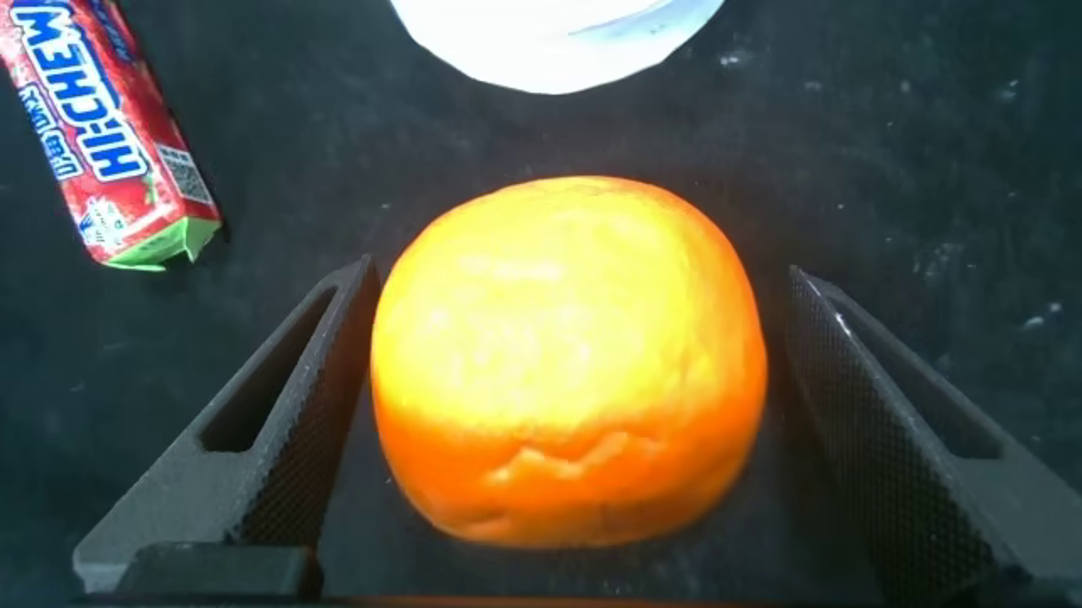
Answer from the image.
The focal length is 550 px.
Could you tell me the width of the orange? In mm, please.
=> 61mm.
How much distance separates the camera from the orange? In mm, please.
=> 72mm.
